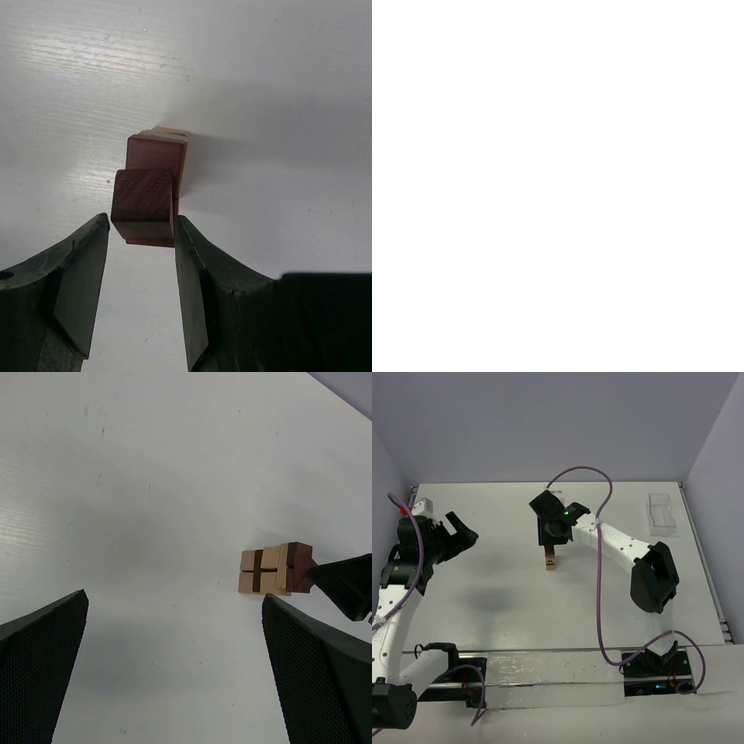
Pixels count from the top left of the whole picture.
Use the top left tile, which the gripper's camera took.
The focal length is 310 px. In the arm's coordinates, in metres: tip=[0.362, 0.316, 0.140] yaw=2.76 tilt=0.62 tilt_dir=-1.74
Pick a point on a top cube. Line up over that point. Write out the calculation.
Top cube: at (143, 203)
Where the gripper would land: (140, 222)
Offset right in the picture ≈ 0.001 m
Offset up in the picture ≈ 0.010 m
Picture right, in the arm's axes = (cos(yaw), sin(yaw)) = (cos(2.76), sin(2.76)) = (-0.928, 0.372)
Picture up, in the arm's axes = (-sin(yaw), cos(yaw)) = (-0.372, -0.928)
Move = offset right × picture right + offset up × picture up = 0.001 × (-0.928, 0.372) + 0.010 × (-0.372, -0.928) = (-0.005, -0.009) m
New position = tip + move = (0.362, 0.316) + (-0.005, -0.009) = (0.357, 0.307) m
Length of the move = √((-0.005)² + (-0.009)²) = 0.010 m
Lined up already (within 0.02 m)? 0.010 < 0.02, so yes
